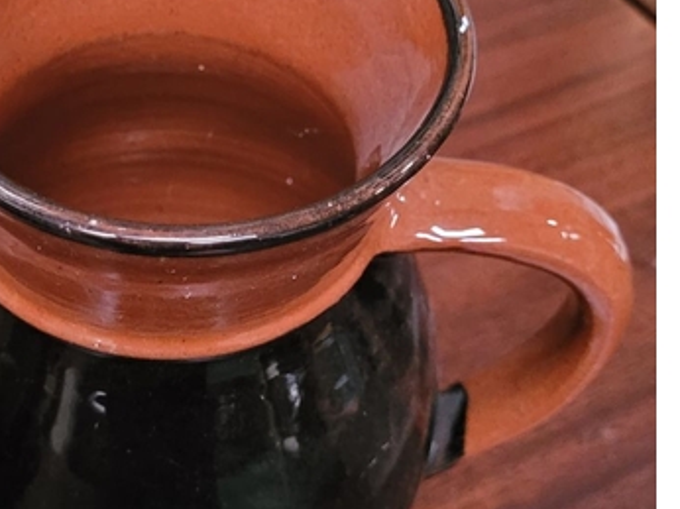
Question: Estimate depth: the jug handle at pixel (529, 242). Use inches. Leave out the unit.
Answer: 16.5

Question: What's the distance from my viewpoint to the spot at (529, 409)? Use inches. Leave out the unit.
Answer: 18.6

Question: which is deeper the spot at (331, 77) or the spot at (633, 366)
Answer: spot at (633, 366)

